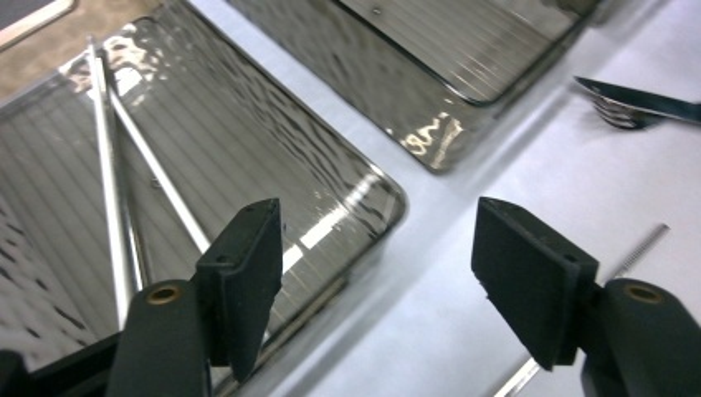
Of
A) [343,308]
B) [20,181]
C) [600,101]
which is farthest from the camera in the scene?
[600,101]

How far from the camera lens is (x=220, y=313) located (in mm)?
68

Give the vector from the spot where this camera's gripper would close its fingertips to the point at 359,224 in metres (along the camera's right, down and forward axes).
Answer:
(-0.004, 0.008, 0.101)

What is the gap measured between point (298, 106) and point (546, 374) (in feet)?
0.610

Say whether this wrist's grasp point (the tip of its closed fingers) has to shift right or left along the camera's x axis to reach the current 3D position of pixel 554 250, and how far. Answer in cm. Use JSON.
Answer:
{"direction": "right", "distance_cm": 3.2}

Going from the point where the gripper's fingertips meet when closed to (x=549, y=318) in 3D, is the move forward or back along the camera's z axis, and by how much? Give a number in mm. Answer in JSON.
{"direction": "back", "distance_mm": 40}

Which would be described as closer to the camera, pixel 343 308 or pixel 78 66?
pixel 343 308

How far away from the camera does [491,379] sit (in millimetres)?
186

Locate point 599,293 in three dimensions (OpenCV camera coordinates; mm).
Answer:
(47, 18, 67)

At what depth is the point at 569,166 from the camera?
23.2cm

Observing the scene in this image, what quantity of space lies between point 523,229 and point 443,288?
0.131 metres

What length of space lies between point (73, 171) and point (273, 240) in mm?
211

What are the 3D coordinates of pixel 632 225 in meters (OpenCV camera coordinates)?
(0.172, 0.016, 0.217)

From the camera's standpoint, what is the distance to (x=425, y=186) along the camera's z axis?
22.7 centimetres

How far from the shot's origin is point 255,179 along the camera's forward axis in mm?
225

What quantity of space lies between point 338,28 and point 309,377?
0.187 m

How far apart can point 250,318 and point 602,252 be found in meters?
0.219

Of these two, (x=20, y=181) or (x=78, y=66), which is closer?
(x=20, y=181)

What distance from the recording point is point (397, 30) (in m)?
0.272

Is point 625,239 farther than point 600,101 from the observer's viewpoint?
No

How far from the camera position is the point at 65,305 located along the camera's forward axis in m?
0.191

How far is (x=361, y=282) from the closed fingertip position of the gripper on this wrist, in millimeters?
99

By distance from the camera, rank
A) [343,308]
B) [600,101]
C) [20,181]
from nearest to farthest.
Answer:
1. [343,308]
2. [20,181]
3. [600,101]

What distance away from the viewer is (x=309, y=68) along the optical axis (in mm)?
256

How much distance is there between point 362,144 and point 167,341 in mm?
195

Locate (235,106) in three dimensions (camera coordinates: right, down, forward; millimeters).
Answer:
(-79, -63, 245)

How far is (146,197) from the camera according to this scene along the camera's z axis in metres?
0.220
